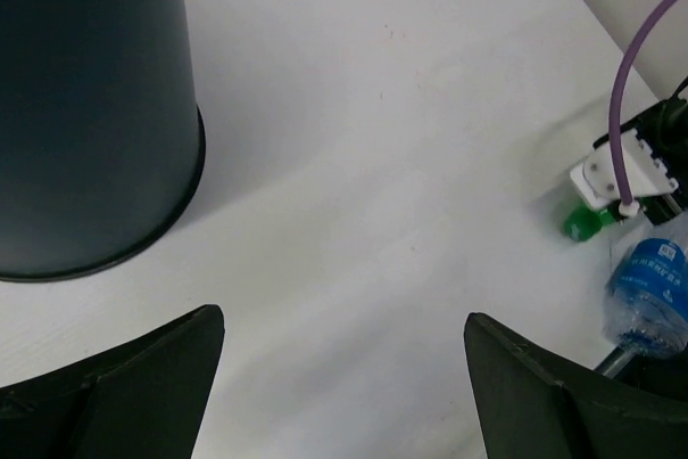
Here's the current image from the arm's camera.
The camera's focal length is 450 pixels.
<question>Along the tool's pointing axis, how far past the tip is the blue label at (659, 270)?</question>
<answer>Approx. 7.6 inches.</answer>
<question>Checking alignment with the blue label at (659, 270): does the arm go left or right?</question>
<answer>For the blue label at (659, 270), it's right.</answer>
